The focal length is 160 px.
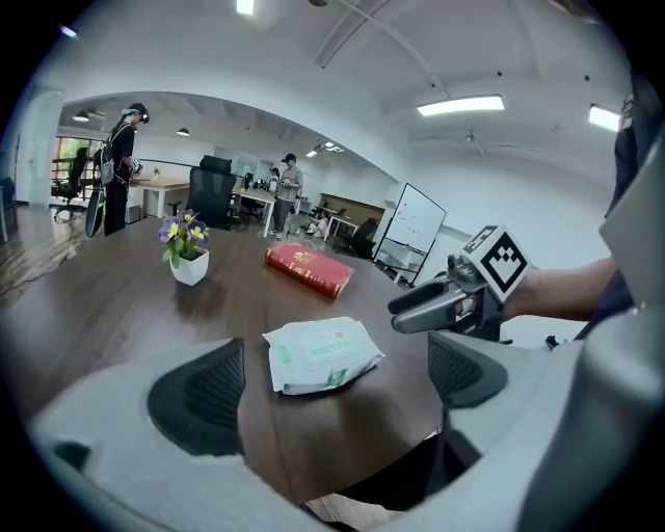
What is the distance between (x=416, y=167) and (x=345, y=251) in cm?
272.2

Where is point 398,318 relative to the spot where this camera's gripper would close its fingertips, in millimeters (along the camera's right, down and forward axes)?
(73, 20, 83)

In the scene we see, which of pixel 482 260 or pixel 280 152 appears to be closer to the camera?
pixel 482 260

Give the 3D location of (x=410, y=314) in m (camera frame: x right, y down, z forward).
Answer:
(0.094, 0.066, 0.183)

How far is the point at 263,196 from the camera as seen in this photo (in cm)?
265.8

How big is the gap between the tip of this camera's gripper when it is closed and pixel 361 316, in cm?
33.5

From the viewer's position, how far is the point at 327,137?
238.1 cm

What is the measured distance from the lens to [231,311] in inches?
10.95

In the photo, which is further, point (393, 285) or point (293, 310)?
point (393, 285)

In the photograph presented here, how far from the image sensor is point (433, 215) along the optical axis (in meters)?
2.519

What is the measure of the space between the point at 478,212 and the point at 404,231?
4.670ft

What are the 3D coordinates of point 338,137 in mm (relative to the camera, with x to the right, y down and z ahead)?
(26, -2311, 2447)

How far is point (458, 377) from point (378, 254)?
366.2cm

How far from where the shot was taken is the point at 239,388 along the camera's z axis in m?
0.075

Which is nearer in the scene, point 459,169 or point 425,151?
point 459,169

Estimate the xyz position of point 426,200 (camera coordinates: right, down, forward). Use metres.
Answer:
(1.500, -1.053, 2.321)

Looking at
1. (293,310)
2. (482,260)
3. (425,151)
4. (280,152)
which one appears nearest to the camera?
(482,260)

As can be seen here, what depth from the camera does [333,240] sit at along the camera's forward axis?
14.650 ft

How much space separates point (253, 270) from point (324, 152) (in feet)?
20.007

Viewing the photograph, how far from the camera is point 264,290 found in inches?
14.95

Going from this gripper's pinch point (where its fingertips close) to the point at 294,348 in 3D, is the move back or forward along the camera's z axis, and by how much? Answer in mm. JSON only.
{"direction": "forward", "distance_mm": 118}

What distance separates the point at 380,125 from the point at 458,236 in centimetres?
275.3

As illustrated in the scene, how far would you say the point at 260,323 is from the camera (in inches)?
11.13

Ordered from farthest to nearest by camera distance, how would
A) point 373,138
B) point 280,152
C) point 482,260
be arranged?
point 280,152 > point 373,138 > point 482,260

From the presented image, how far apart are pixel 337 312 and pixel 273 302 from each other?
0.539 feet

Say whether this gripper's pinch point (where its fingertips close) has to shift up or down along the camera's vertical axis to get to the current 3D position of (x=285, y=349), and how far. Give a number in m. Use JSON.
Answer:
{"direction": "down", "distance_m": 0.084}

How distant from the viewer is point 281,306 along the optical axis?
352mm
